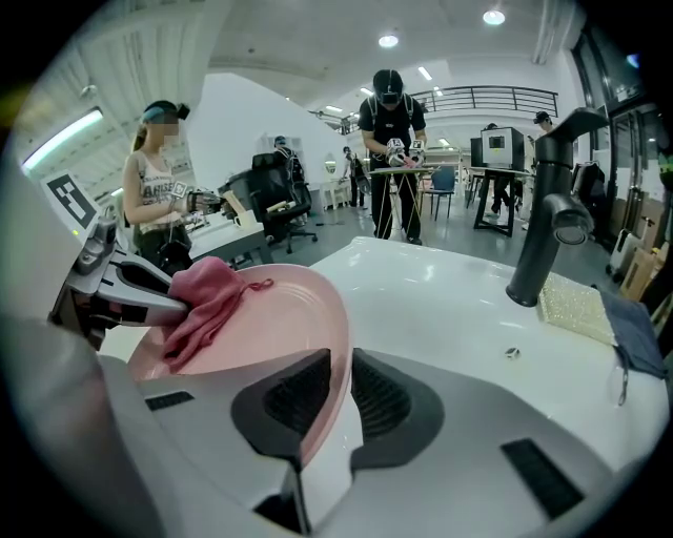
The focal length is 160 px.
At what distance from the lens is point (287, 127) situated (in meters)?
2.535

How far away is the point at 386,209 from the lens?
4.341 feet

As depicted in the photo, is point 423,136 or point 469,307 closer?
point 469,307

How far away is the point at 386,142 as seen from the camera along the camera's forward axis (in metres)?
0.972

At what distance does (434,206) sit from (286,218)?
7.758ft

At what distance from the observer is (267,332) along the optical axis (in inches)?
5.82

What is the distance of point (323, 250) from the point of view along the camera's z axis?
5.518 ft

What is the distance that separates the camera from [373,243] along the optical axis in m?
0.316

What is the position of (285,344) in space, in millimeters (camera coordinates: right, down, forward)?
(-52, 69, 139)

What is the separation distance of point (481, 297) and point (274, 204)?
2036mm

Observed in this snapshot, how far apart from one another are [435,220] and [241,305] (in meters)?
2.506

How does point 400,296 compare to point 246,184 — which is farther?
point 246,184

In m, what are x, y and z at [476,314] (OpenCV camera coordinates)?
(0.154, 0.049, 0.144)

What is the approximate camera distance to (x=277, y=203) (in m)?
1.769

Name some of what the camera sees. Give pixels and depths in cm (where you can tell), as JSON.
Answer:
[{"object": "sponge", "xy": [577, 308]}, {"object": "cloth", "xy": [205, 306], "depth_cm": 15.2}]

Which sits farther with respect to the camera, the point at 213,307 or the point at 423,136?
the point at 423,136

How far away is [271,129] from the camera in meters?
2.290

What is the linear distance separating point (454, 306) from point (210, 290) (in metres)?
0.292
